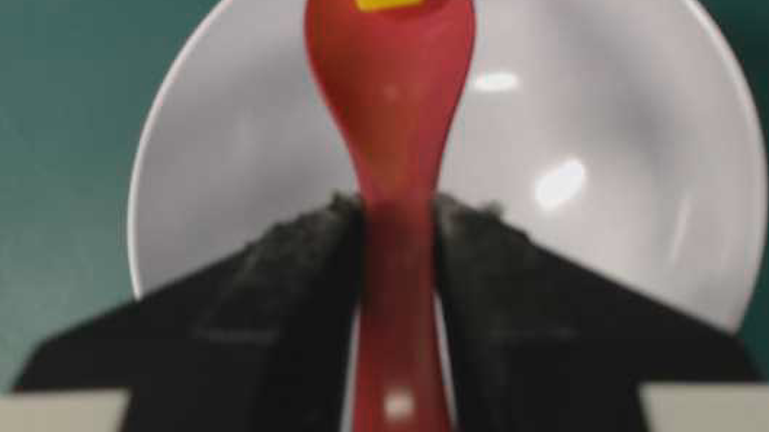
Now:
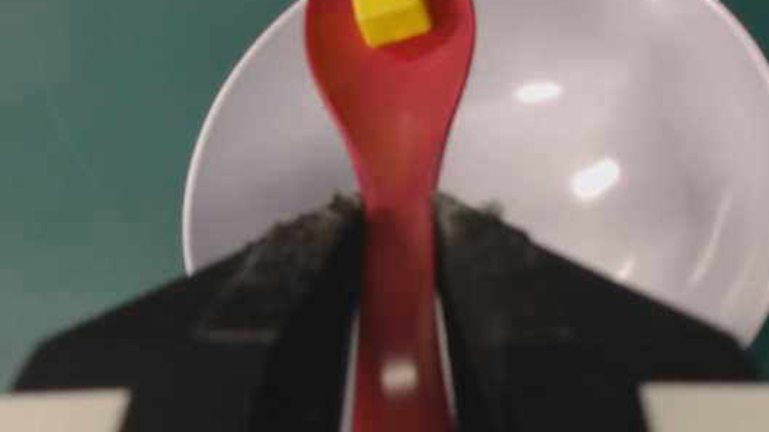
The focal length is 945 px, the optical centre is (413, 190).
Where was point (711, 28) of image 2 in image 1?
[670, 26]
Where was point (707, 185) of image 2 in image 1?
[671, 185]
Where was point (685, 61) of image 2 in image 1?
[645, 55]
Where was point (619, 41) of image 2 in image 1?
[576, 29]
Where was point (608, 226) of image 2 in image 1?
[572, 221]
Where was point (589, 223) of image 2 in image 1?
[553, 219]
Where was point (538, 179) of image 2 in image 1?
[499, 174]
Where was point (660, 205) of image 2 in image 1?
[624, 201]
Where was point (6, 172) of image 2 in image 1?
out of view
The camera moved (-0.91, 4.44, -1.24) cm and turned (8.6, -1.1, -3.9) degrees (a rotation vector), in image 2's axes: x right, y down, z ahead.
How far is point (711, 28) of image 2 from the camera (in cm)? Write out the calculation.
Match in image 1: (670, 26)
Lens distortion: small
Without the rotation = (670, 26) rotated by (-8.6, 1.1, 3.9) degrees = (692, 187)
Shift in y = 187 - 28 = 159 px
Pixels from centre = 187 - 190 = -3 px
Depth = (focal length * move down - pixels from centre * move ahead) / shift = (945 * 4.44 - (-3) * (-1.24)) / 159 = (4195.8 - 3.72) / 159 = 4192.08 / 159 = 26.4 cm
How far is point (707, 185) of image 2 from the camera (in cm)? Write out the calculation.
Match in image 1: (671, 185)
Lens distortion: small
Without the rotation = (671, 185) rotated by (-8.6, 1.1, 3.9) degrees = (689, 347)
Shift in y = 347 - 185 = 162 px
Pixels from centre = 347 - 190 = 157 px
Depth = (focal length * move down - pixels from centre * move ahead) / shift = (945 * 4.44 - 157 * (-1.24)) / 162 = (4195.8 - (-194.68)) / 162 = 4390.48 / 162 = 27.1 cm
